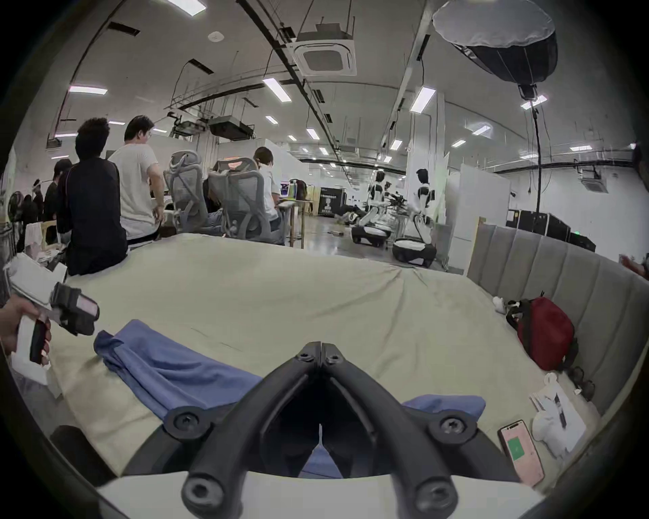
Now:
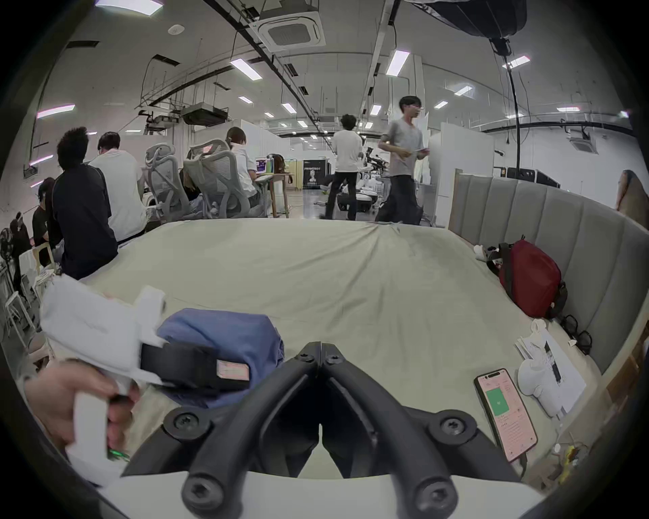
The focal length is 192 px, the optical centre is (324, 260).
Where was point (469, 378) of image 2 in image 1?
[493, 429]
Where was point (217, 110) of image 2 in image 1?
[243, 126]
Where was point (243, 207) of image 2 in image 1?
[264, 230]
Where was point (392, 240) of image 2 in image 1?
[418, 288]
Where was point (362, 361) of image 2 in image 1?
hidden
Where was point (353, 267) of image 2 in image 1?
[385, 316]
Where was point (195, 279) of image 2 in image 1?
[218, 311]
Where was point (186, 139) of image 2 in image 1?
[210, 149]
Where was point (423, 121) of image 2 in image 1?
[443, 161]
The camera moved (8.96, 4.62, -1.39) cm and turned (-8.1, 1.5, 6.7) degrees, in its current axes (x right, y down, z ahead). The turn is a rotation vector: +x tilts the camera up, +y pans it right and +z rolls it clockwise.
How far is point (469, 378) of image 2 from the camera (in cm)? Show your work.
In image 1: (493, 429)
Lens distortion: too large to triangulate
Depth ≈ 21.1 cm
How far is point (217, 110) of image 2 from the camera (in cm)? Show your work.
In image 1: (243, 126)
Lens distortion: too large to triangulate
Depth ≈ 446.4 cm
